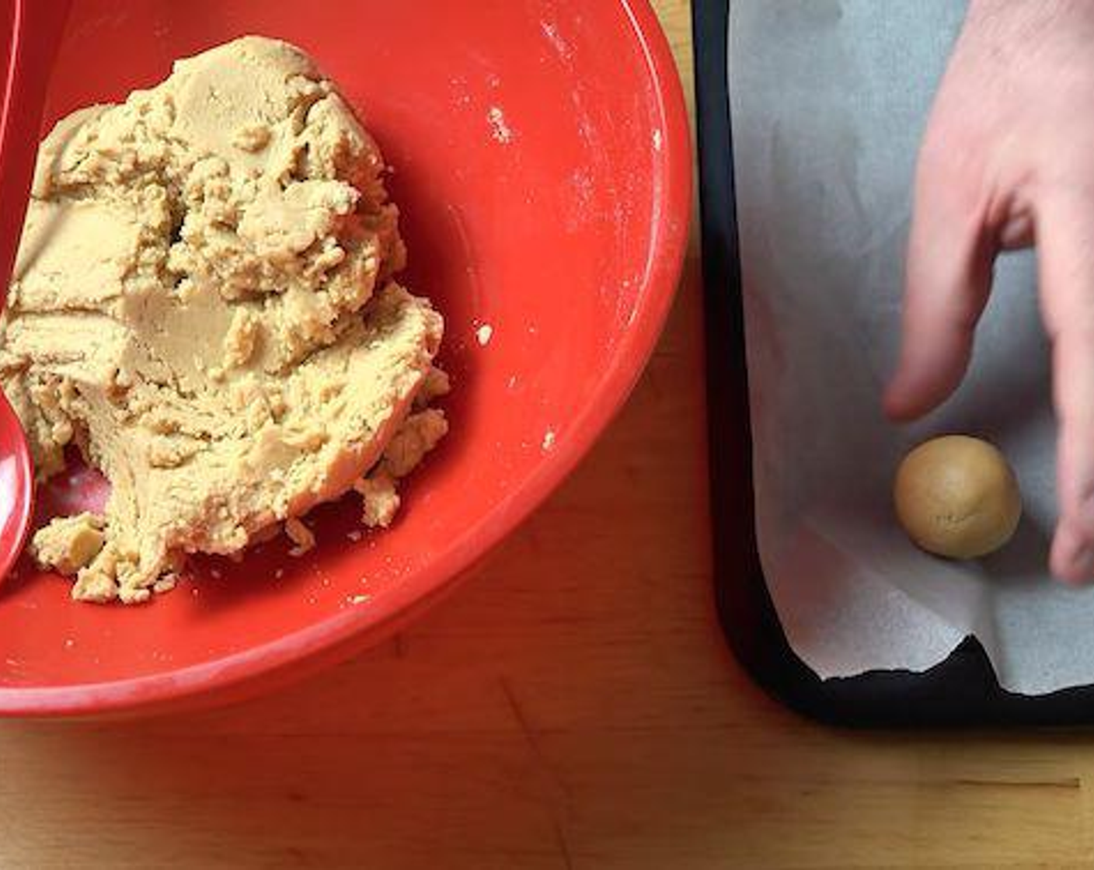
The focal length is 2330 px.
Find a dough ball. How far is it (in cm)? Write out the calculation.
Position in the image: (957, 497)
Edges: (904, 460), (1012, 534)
Apparent size = √((1012 − 904)² + (534 − 460)²) = 131 px
True size ≈ 3.2 cm
Depth = focal length × true size ÷ apparent size = 2330 × 3.2 ÷ 131 = 56.9 cm
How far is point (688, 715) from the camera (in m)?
0.559
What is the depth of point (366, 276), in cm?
55.1
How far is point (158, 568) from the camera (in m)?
0.540
